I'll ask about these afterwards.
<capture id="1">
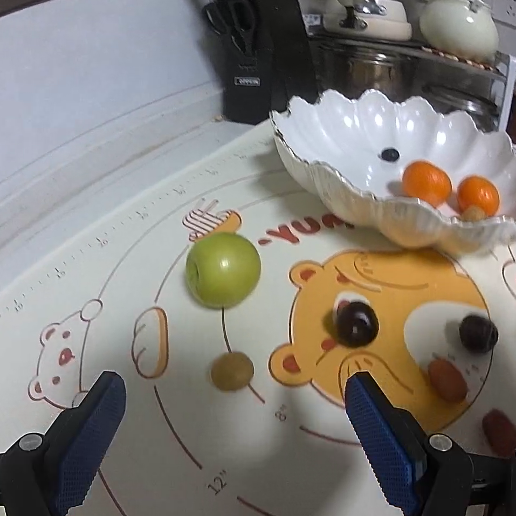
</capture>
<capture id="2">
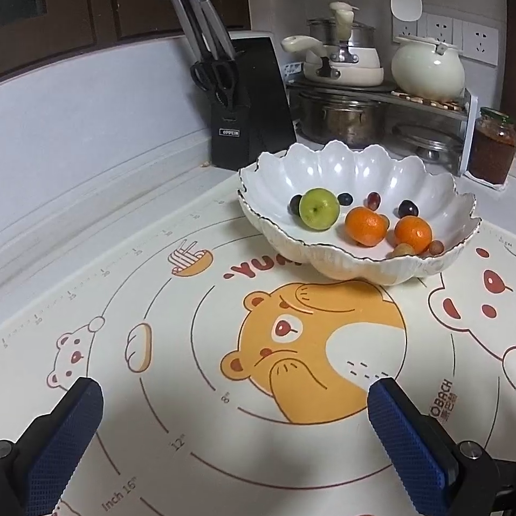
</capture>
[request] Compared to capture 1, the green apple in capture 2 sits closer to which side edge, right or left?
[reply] Right.
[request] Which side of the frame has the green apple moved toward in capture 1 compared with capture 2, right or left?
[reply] Left.
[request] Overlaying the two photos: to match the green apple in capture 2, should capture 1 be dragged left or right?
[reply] Right.
